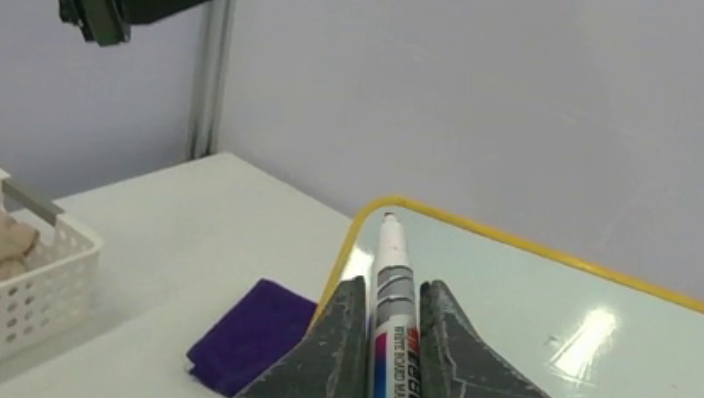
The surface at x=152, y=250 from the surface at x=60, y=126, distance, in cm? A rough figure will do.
It comes to 20 cm.

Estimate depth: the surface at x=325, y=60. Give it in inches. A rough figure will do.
About 36 in from the camera.

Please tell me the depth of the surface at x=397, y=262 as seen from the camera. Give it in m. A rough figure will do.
That's 0.15 m.

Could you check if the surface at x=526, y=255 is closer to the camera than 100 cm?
yes

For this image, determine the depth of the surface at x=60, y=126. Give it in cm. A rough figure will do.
Maybe 87 cm.

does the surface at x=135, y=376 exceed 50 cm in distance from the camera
yes

